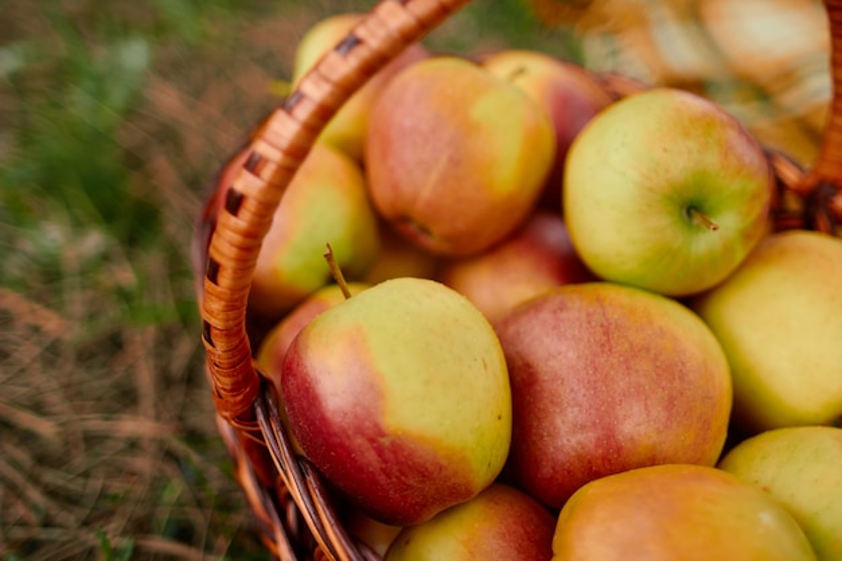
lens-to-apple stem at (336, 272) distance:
0.341 m
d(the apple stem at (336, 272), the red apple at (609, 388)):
0.096 m
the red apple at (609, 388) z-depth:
0.334 m
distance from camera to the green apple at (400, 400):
0.309 m
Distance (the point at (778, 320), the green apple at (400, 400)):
0.147 m
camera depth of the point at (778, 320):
0.369 m
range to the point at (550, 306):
0.358 m
